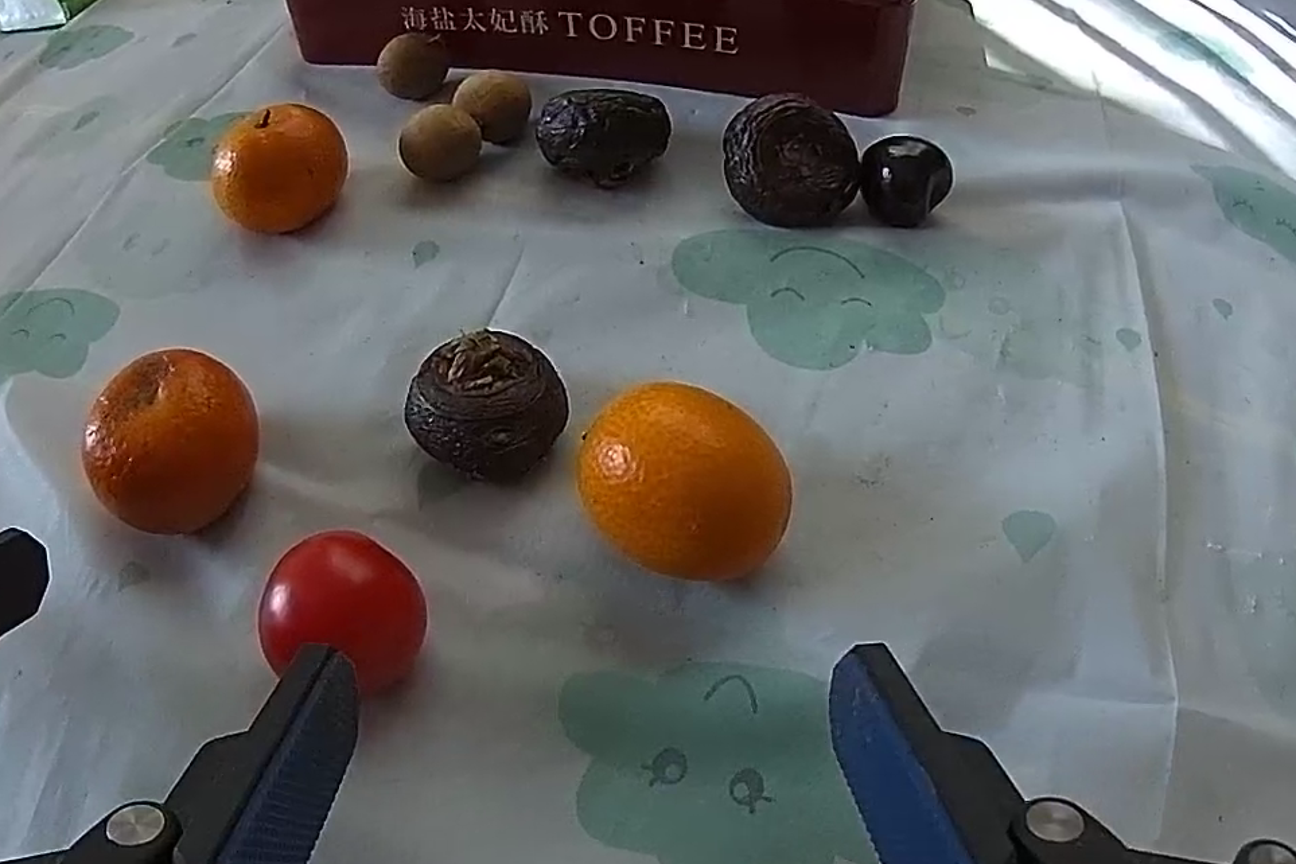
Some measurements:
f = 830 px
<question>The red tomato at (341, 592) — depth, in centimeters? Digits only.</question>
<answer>14</answer>
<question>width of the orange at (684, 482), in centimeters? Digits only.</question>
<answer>4</answer>
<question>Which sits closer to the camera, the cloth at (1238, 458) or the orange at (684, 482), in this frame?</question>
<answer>orange</answer>
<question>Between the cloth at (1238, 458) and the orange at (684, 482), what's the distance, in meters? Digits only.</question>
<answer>0.15</answer>
